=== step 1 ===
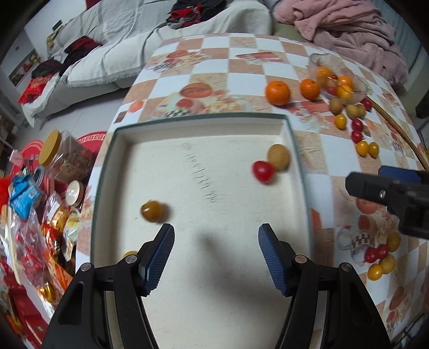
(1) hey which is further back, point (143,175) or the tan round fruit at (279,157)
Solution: Point (143,175).
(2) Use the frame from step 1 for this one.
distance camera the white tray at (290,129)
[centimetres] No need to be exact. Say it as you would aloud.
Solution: Sixteen centimetres.
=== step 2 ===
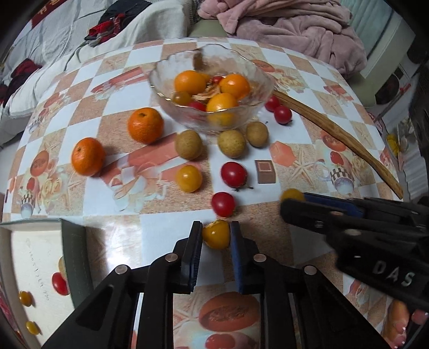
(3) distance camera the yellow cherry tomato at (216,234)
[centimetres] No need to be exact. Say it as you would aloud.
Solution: Eleven centimetres.
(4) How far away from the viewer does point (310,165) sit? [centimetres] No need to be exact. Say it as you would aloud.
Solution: Seventeen centimetres.
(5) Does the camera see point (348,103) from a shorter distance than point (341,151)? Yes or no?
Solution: No.
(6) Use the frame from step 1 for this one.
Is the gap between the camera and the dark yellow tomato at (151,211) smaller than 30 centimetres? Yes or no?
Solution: Yes.
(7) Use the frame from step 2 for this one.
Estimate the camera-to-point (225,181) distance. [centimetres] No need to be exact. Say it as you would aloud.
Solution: Fourteen centimetres.
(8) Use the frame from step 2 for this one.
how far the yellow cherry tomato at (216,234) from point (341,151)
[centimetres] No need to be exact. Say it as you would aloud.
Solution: Twenty-one centimetres.
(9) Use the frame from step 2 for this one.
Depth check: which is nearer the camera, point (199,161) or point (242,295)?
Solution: Point (242,295).
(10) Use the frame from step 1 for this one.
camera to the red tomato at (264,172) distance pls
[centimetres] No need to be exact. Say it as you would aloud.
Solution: Fifteen centimetres.
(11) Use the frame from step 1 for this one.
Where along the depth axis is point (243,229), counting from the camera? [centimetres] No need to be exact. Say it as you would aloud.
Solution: Fifteen centimetres.
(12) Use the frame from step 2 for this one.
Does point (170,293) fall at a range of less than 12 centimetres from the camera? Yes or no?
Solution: Yes.
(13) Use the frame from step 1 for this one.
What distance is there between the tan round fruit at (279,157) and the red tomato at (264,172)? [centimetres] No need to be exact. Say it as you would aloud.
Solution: Two centimetres.
